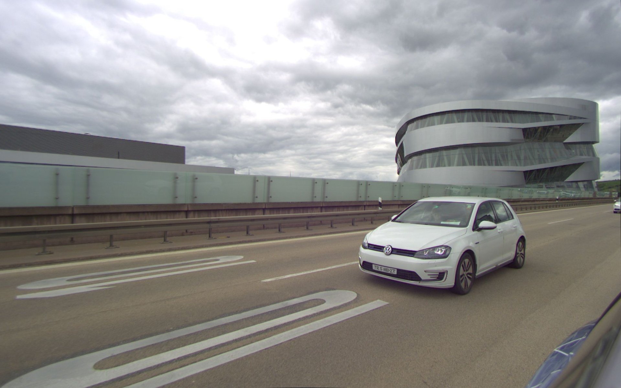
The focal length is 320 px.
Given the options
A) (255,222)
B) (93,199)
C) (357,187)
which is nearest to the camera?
(93,199)

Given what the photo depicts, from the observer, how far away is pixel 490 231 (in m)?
5.45

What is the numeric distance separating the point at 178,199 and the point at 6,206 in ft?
13.2

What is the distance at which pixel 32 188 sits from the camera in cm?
797

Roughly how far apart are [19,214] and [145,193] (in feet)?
9.35

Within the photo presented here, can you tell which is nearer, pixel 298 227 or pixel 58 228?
pixel 58 228

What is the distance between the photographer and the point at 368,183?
53.7ft

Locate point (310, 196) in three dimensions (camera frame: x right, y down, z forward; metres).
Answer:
(0.16, 0.26, 13.92)

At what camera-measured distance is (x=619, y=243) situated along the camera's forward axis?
31.5 feet

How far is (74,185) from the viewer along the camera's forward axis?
8536 mm

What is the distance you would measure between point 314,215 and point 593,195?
60.9 m

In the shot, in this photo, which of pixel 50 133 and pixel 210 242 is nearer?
pixel 210 242

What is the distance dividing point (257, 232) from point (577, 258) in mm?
8679

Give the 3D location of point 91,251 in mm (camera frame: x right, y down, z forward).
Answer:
(-5091, 1383, 7599)

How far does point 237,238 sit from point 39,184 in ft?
16.9

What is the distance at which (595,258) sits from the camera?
727 centimetres

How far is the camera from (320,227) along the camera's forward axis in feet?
42.4

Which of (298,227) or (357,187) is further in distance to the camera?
(357,187)

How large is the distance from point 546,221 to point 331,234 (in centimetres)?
1309

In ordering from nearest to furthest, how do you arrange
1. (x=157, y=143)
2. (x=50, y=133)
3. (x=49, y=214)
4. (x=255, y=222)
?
(x=49, y=214)
(x=255, y=222)
(x=50, y=133)
(x=157, y=143)

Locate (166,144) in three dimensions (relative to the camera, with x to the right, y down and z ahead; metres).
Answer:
(-31.16, -9.95, 71.54)

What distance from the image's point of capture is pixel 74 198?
336 inches

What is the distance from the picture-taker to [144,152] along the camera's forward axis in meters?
68.2
